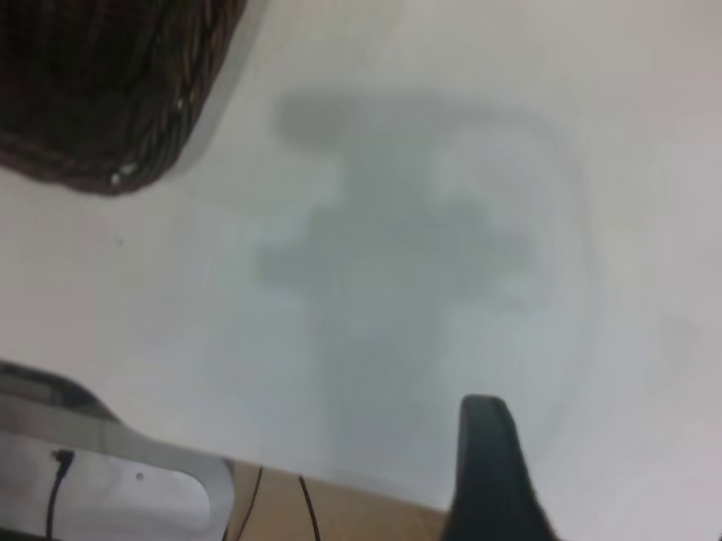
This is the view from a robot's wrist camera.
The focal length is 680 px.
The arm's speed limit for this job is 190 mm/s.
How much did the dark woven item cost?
The photo can't show its price, so I can't tell.
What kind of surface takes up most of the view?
It is a smooth, pale white surface with a soft shadow or reflection on it.
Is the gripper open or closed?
Can't tell for sure; only one dark finger-like part is in view.
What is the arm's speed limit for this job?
190 mm/s
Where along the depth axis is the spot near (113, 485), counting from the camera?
77.1 centimetres.
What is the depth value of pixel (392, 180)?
39.5 centimetres.
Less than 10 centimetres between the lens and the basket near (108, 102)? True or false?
False.
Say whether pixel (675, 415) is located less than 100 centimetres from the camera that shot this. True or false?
True.
